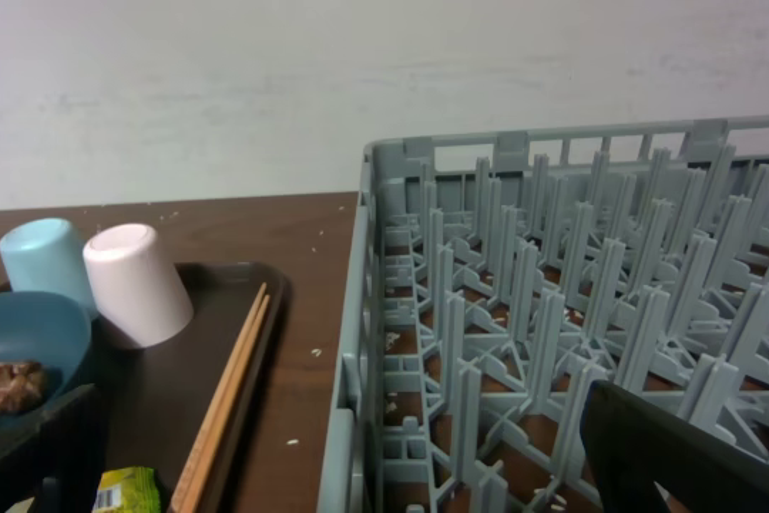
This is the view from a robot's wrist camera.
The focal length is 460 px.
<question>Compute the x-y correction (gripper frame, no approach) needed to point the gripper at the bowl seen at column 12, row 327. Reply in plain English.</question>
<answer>The gripper should go 10.7 inches left and 5.3 inches down.</answer>
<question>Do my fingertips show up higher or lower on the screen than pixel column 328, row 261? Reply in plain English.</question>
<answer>In the 2D image, the fingertips appear lower than pixel column 328, row 261.</answer>
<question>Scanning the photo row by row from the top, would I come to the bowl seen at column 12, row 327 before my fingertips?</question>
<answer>Yes.</answer>
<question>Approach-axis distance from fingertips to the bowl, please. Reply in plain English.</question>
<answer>Close to 9.4 inches.</answer>
